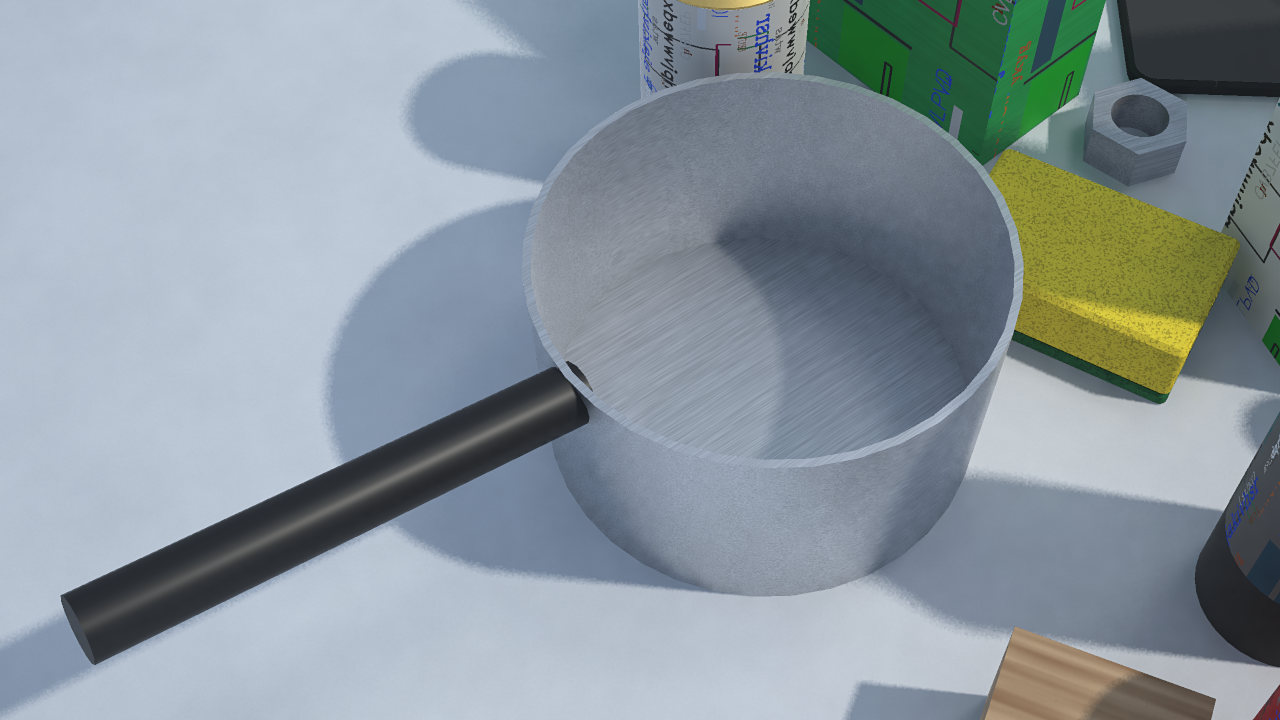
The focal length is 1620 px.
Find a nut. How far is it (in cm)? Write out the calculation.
Position in the image: (1139, 114)
Opposite edges: (1088, 114), (1182, 150)
Apparent size = √((1182 − 1088)² + (150 − 114)²) = 101 px
True size ≈ 4.1 cm
Depth = focal length × true size ÷ apparent size = 1620 × 4.1 ÷ 101 = 65.8 cm
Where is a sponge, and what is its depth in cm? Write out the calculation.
Position in the image: (1109, 276)
Opposite edges: (1051, 356), (1122, 193)
Apparent size = √((1122 − 1051)² + (356 − 193)²) = 178 px
True size ≈ 7.1 cm
Depth = focal length × true size ÷ apparent size = 1620 × 7.1 ÷ 178 = 64.6 cm
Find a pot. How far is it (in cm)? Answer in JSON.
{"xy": [704, 332], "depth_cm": 64.6}
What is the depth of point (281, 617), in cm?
58.4
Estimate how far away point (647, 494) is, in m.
0.544
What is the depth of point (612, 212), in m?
0.625
